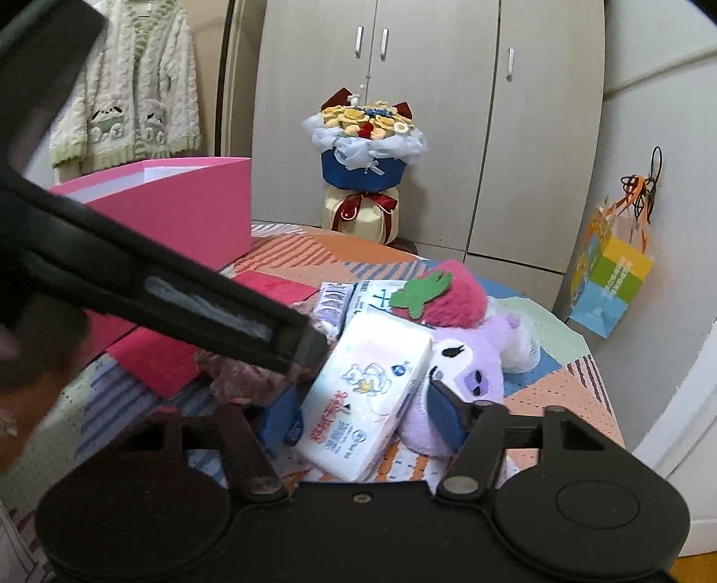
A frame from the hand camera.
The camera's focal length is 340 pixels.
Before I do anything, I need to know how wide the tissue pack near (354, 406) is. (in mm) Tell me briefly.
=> Maybe 42 millimetres.
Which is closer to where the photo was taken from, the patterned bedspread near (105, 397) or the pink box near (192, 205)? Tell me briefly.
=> The patterned bedspread is closer.
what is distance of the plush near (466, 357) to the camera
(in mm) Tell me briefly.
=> Around 170 millimetres.
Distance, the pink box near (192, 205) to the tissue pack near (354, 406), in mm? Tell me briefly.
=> Around 231 millimetres.
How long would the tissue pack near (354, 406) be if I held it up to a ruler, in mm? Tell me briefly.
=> 78 millimetres, roughly.
